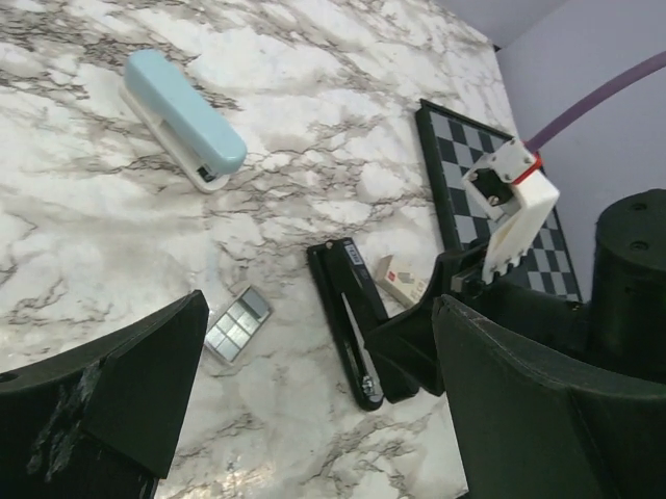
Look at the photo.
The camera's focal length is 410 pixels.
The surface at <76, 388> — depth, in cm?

7.6

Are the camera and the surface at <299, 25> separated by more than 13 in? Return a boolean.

True

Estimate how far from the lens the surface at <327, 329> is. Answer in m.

0.357

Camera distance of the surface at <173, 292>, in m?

0.286

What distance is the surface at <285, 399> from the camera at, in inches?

12.4

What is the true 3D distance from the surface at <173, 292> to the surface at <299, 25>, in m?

0.334

